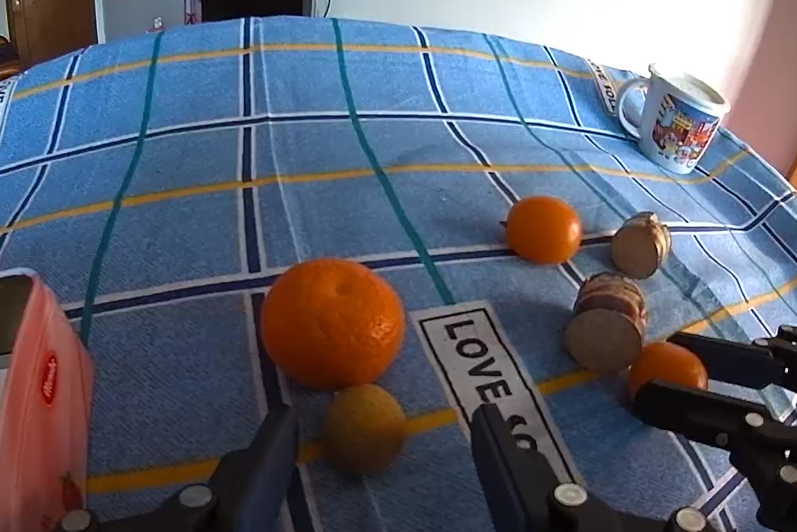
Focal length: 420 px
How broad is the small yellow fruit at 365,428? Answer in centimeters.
about 2.6 cm
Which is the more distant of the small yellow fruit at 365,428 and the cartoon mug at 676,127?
the cartoon mug
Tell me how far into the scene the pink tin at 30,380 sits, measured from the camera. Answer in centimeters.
about 8.6 cm
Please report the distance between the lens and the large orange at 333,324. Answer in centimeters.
about 12.5 cm
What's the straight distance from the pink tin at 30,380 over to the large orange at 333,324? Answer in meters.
about 0.093 m
